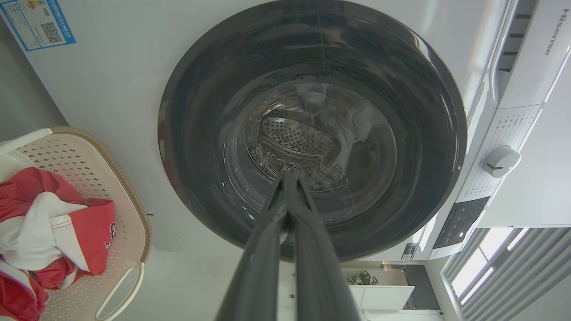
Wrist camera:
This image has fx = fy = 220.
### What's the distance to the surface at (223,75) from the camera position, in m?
It's 0.288 m away.

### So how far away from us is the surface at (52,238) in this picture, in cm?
It's roughly 31.1 cm from the lens.

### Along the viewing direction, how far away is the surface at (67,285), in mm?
Close to 357 mm.

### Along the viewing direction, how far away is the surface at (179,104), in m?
Around 0.307 m.

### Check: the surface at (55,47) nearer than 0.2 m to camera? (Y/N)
N

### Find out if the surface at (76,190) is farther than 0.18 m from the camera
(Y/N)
Y

